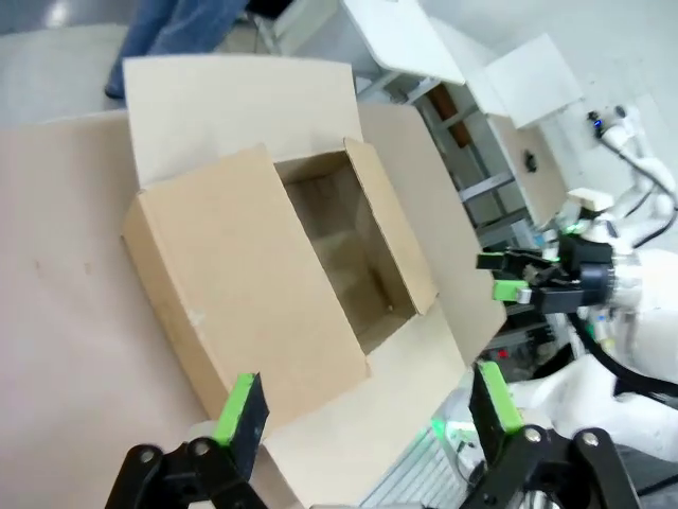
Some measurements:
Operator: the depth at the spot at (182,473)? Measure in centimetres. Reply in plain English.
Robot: The spot at (182,473) lies at roughly 8.8 cm from the camera.
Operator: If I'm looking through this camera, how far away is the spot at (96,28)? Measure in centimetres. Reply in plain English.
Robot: The spot at (96,28) appears at a camera distance of 116.9 cm.
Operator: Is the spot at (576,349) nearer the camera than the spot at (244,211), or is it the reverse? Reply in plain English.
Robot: Of the spot at (576,349) and the spot at (244,211), the one in front from the camera's view is the spot at (244,211).
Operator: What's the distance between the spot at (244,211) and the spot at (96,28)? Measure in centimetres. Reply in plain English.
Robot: The Euclidean distance from the spot at (244,211) to the spot at (96,28) measures 155.8 cm.
